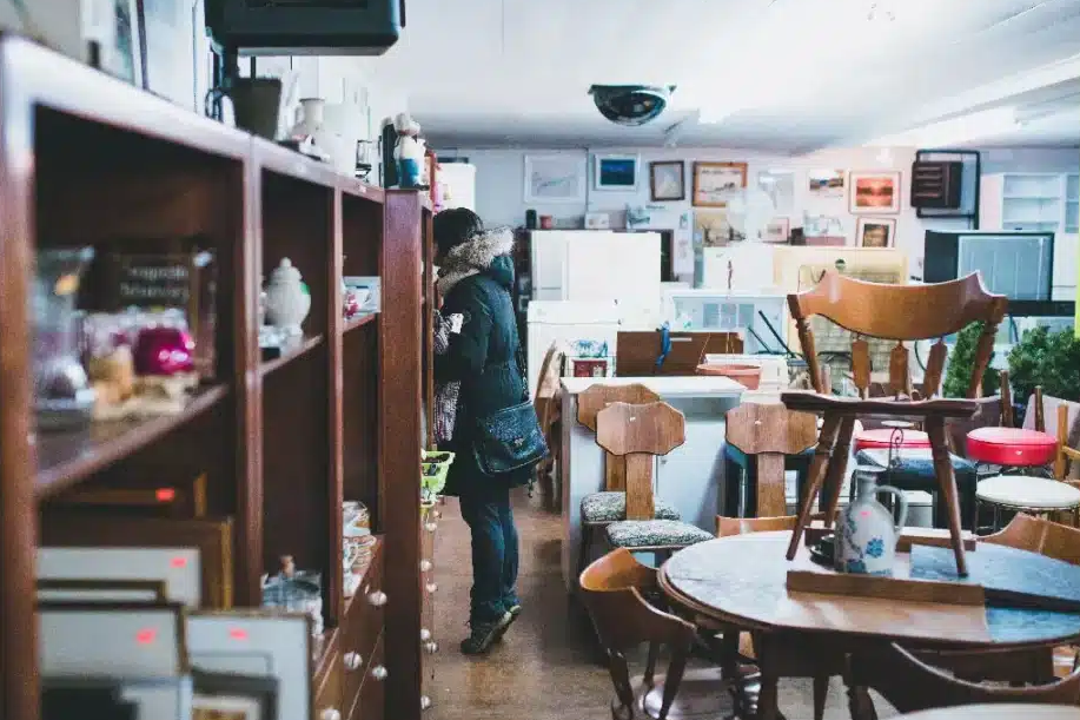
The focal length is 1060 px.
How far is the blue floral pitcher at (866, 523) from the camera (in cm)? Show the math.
Opposite edges: (875, 472), (853, 573)
Actual size ~ 26.6 cm
Size in pixels = sqrt((875 - 853)**2 + (573 - 472)**2) = 103 px
Distance from the camera = focal length * actual size / size in pixels = 1060 * 26.6 / 103 = 273.7 cm
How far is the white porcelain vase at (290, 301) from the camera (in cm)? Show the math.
Opposite edges: (288, 257), (288, 335)
Actual size ~ 14.0 cm
Size in pixels = 335 - 257 = 78 px
Distance from the camera = focal length * actual size / size in pixels = 1060 * 14.0 / 78 = 190.3 cm
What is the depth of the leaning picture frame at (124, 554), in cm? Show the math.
Opposite edges: (39, 554), (232, 564)
Actual size ~ 26.1 cm
Size in pixels = sqrt((232 - 39)**2 + (564 - 554)**2) = 193 px
Distance from the camera = focal length * actual size / size in pixels = 1060 * 26.1 / 193 = 143.3 cm
